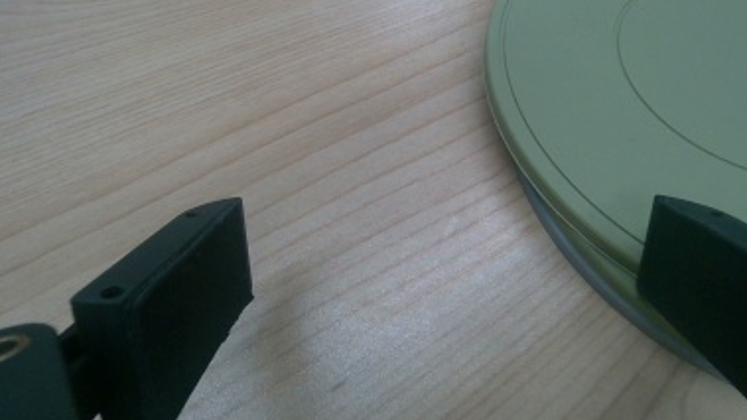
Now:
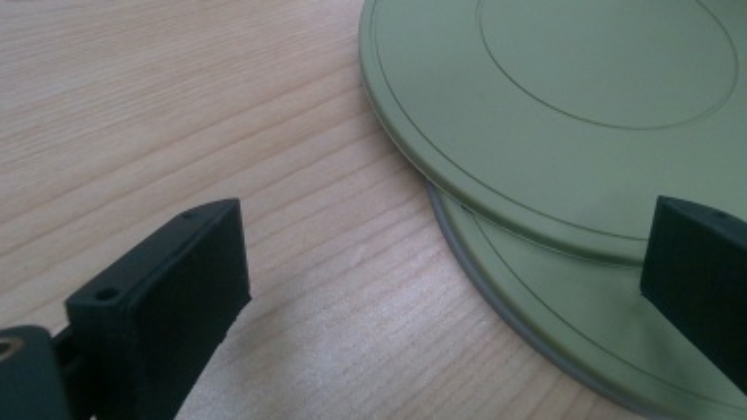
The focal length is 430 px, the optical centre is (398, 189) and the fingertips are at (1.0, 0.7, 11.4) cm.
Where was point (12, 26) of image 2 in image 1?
[110, 8]
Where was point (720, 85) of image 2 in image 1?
out of view
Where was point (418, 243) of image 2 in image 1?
[509, 216]
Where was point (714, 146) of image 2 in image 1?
out of view
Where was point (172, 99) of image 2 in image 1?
[261, 75]
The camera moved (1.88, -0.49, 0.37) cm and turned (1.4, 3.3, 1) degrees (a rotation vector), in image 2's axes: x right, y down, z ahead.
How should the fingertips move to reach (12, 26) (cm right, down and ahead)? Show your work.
Same point in image 1: (110, 8)
Lens distortion: small
Corrected for the turn = (110, 8) rotated by (-1.4, -3.3, -1) degrees = (73, 18)
Parallax in x = 73 − 12 = 61 px
Pixels from centre = 73 − 398 = -325 px
Depth = (focal length × move right − pixels from centre × move ahead) ÷ parallax = (430 × 1.88 − (-325) × 0.37) ÷ 61 = (808.4 − (-120.25)) ÷ 61 = 928.65 ÷ 61 = 15.2 cm
Right of the camera ≈ -13.8 cm
Down from the camera ≈ -5.8 cm
From the fingertips = (right, down, depth) − fingertips = (-13.8, -5.8, 15.2) − (1.0, 0.7, 11.4) = (-14.8, -6.5, 3.8) cm
Would the fingertips close on that exact spot? no
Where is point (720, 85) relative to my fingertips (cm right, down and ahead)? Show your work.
Same point in image 1: out of view, so can't triangulate
Depth ≈ 13.1 cm
Right of the camera = (x − centre x) × depth ÷ focal length = (720 − 398) × 13.1 ÷ 430 = 9.8 cm
Down from the camera = (y − centre y) × depth ÷ focal length = (85 − 189) × 13.1 ÷ 430 = -3.2 cm
From the fingertips = (right, down, depth) − fingertips = (9.8, -3.2, 13.1) − (1.0, 0.7, 11.4) = (8.8, -3.9, 1.7) cm
Would the fingertips close on that exact spot? no
